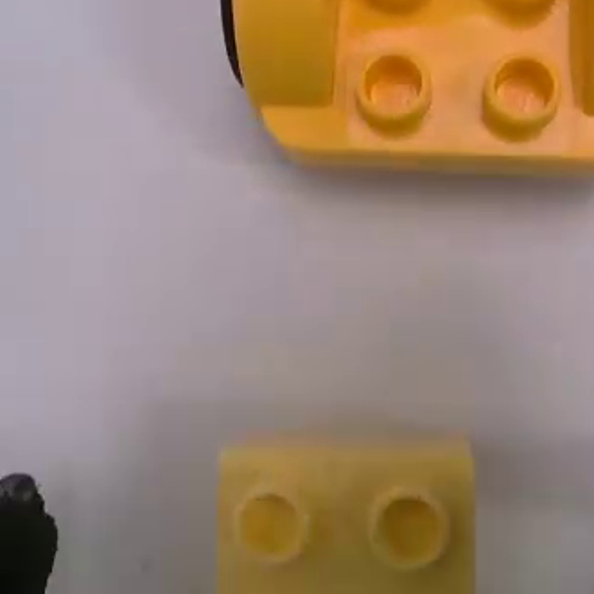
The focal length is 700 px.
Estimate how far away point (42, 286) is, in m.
0.11
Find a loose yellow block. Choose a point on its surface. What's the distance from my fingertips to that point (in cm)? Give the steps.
Where the fingertips would meet: at (379, 517), depth: about 9.5 cm
Loose yellow block: at (349, 580), depth: about 8.3 cm
Forward = object depth - fingertip depth = 8.3 - 9.5 = -1.2 cm
Right of the fingertips: about -0.4 cm
Down from the fingertips: about 0.3 cm
Total distance = sqrt(forward^2 + right^2 + down^2) = sqrt((-1.2)^2 + (-0.4)^2 + 0.3^2) = 1.3 cm
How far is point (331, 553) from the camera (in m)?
0.08
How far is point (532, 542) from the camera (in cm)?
10.2
